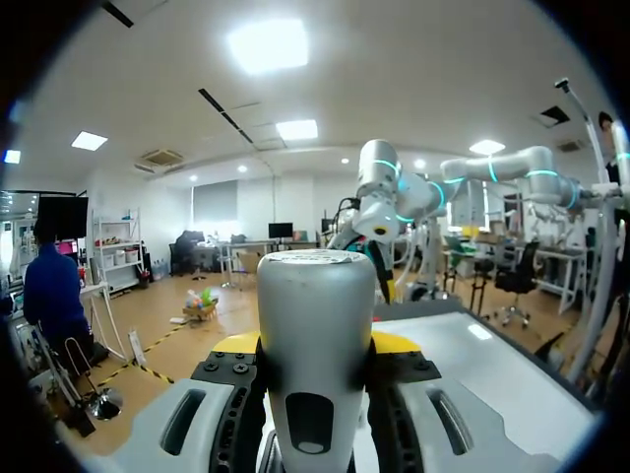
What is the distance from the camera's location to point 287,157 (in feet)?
12.97

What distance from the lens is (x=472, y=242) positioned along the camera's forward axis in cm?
360.0

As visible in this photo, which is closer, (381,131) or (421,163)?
(381,131)

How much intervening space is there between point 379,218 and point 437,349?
1.137 feet

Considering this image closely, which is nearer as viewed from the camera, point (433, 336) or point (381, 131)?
point (433, 336)

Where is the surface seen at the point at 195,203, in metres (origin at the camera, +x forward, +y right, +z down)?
(4.689, -3.265, -1.060)

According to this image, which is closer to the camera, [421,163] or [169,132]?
[169,132]

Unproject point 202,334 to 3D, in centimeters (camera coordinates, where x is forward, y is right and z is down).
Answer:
(184.2, -127.4, 97.9)

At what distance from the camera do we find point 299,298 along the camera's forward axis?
71mm

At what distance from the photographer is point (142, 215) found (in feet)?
11.23

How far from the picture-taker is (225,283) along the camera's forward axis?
3934 millimetres

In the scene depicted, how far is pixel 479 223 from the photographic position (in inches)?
152.26

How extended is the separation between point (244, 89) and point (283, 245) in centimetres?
355.9

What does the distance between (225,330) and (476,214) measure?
5349 millimetres

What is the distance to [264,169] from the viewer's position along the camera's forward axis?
4.57 metres

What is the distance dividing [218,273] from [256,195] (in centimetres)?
218.6

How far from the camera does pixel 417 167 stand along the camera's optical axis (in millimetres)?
4368
